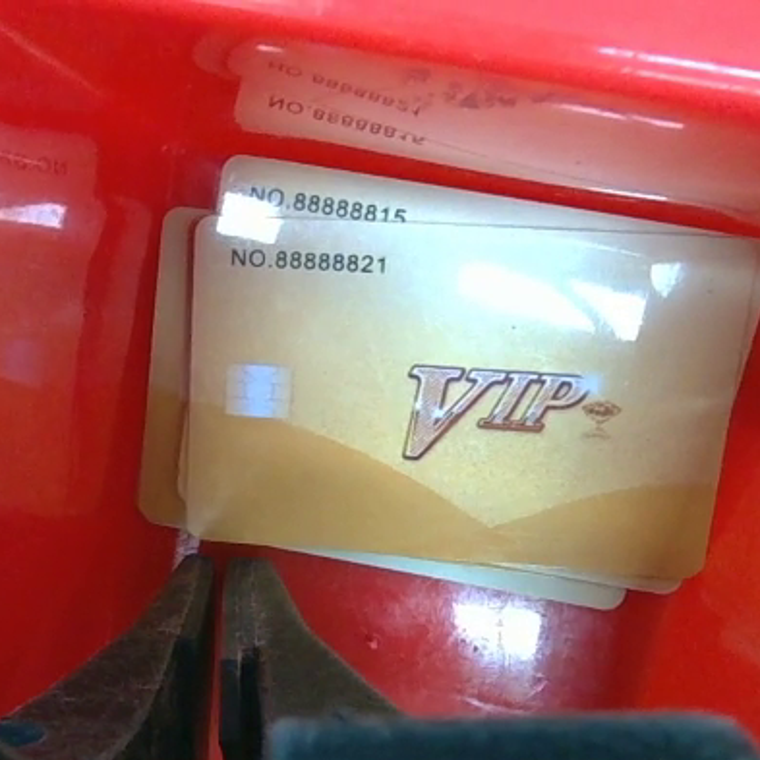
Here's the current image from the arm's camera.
**Grasp planning: width of the yellow credit card near (465, 378)?
1) 0.089 meters
2) 0.052 meters**
2) 0.052 meters

**Figure out the length of the yellow credit card near (465, 378).
1) 0.187 meters
2) 0.281 meters
3) 0.083 meters
4) 0.125 meters**
3) 0.083 meters

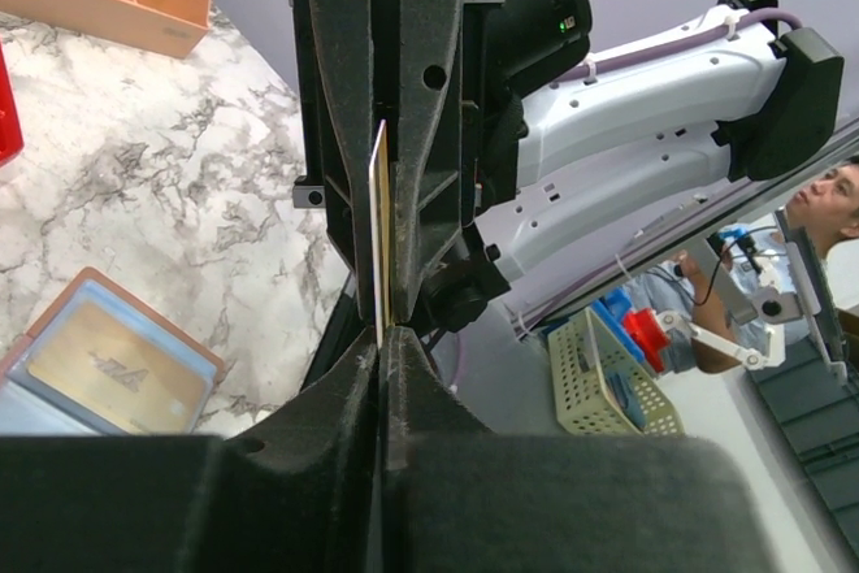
**Figure out the length of the gold card near (96, 361).
1) 0.086 meters
2) 0.021 meters
3) 0.177 meters
4) 0.042 meters**
1) 0.086 meters

